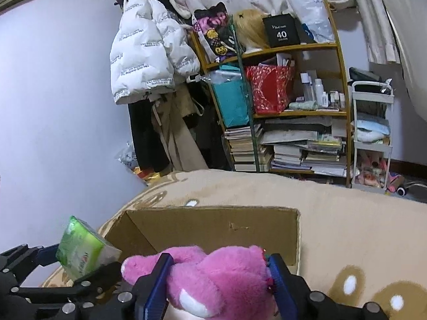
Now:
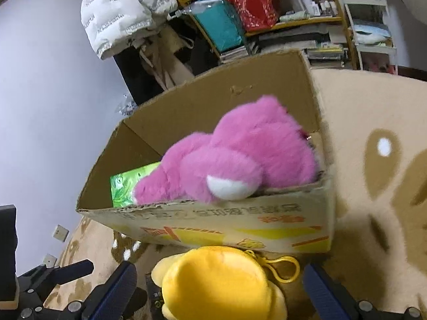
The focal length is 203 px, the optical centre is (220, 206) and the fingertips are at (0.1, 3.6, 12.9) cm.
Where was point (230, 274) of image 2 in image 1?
out of view
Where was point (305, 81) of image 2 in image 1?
[294, 236]
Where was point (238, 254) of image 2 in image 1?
out of view
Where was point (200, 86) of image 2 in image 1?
[203, 213]
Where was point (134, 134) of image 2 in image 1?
[134, 226]
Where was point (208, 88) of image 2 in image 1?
[210, 218]
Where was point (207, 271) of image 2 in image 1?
out of view
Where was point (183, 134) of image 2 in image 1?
[181, 243]
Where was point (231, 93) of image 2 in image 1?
[229, 227]
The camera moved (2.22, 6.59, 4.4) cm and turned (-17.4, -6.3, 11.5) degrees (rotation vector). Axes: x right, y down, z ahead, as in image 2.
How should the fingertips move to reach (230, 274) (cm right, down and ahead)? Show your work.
Same point in image 1: out of view, so can't triangulate
Depth by eye ≈ 14.8 cm
Right of the camera ≈ 0.8 cm
Down from the camera ≈ 5.2 cm
Offset = (right, down, depth) − fingertips = (0.8, 5.2, 14.8) − (0.1, 3.6, 12.9) = (0.7, 1.6, 1.9) cm
Between the fingers? no
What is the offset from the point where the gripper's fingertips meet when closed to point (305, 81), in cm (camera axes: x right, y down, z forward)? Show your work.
Same point in image 1: (294, 236)
Lens distortion: too large to triangulate
Depth by eye ≈ 15.0 cm
Right of the camera ≈ 7.9 cm
Down from the camera ≈ -11.6 cm
Offset = (right, down, depth) − fingertips = (7.9, -11.6, 15.0) − (0.1, 3.6, 12.9) = (7.8, -15.2, 2.1) cm
Between the fingers? no
